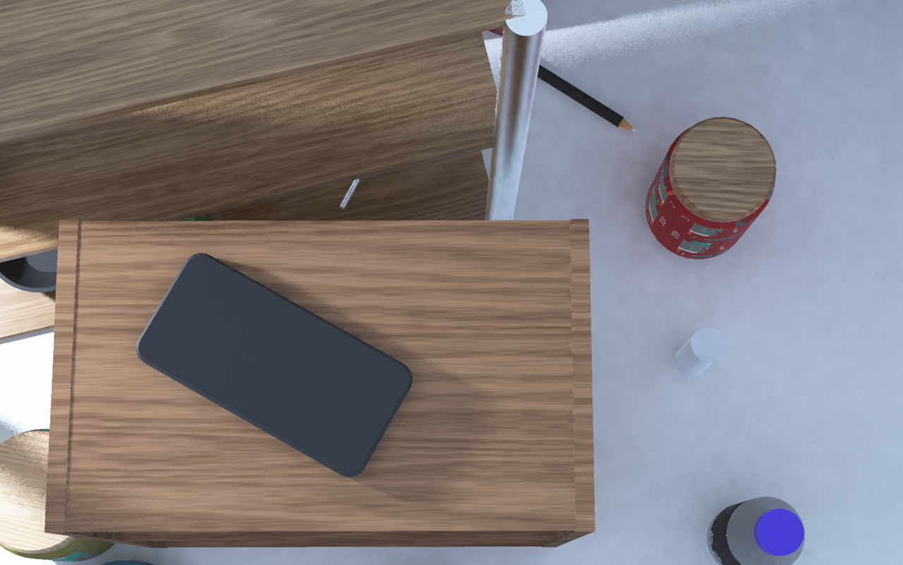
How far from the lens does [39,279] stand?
1.159 metres

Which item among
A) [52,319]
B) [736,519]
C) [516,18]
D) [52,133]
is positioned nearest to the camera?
[516,18]

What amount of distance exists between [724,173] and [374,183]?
27.3 centimetres

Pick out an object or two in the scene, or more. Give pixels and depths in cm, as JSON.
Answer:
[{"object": "jar", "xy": [710, 187], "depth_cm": 106.2}, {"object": "bottle", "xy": [756, 533], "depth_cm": 100.8}]

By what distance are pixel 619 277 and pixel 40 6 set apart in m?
0.547

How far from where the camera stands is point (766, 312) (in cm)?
117.3

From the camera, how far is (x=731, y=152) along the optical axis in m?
1.067

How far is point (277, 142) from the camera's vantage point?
38.12 inches

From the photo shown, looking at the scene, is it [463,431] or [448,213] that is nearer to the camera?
[463,431]

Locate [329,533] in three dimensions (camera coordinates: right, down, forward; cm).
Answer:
(-7.7, 15.8, 98.2)

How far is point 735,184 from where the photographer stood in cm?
106.3

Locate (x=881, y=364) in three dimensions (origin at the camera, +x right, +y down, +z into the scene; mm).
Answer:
(322, 61, 1166)

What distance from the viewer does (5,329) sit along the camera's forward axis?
1161mm

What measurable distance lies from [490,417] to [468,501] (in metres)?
0.046

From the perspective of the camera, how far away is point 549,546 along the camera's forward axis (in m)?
1.131

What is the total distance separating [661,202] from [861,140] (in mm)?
196

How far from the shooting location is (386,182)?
1.184 meters

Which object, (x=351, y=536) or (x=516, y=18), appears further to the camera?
(x=351, y=536)
